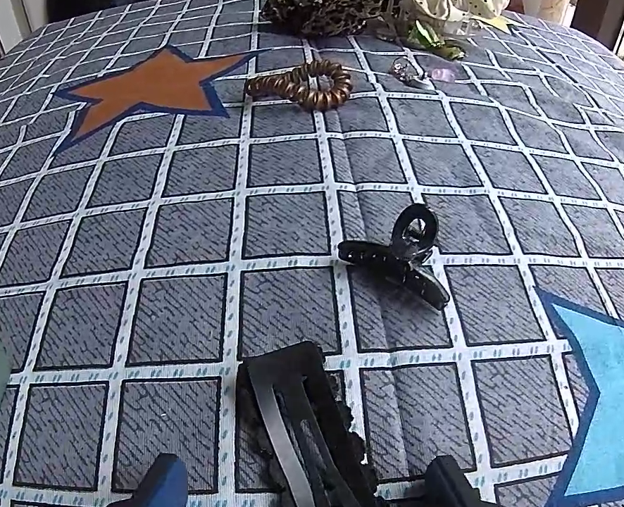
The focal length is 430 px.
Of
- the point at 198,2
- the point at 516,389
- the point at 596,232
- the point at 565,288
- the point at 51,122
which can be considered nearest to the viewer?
the point at 516,389

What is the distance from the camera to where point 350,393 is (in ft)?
0.42

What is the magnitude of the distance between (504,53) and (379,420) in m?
0.36

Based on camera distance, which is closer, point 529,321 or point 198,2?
point 529,321

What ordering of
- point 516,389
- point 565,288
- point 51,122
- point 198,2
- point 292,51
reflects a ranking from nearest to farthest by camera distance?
point 516,389, point 565,288, point 51,122, point 292,51, point 198,2

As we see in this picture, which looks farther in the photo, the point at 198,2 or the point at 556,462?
the point at 198,2

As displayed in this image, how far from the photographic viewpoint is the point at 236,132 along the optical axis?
0.23 metres

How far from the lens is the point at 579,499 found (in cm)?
10.4

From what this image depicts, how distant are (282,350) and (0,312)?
0.412 feet

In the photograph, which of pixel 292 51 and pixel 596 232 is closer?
pixel 596 232

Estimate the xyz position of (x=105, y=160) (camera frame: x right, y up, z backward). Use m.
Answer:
(-0.109, 0.055, -0.214)

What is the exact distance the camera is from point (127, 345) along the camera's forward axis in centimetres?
14.0

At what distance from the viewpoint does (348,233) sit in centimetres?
17.5

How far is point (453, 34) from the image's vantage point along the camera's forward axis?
1.101 feet

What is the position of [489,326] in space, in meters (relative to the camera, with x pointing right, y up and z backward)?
(0.064, -0.024, -0.147)

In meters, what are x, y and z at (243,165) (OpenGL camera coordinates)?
(-0.032, 0.043, -0.206)

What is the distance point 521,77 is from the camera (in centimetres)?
30.8

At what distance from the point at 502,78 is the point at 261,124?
194 millimetres

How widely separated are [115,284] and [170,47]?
0.26 meters

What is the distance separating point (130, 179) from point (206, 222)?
0.06 meters

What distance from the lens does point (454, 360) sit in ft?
0.45

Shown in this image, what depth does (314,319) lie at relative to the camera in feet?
0.48

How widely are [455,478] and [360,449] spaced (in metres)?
0.03
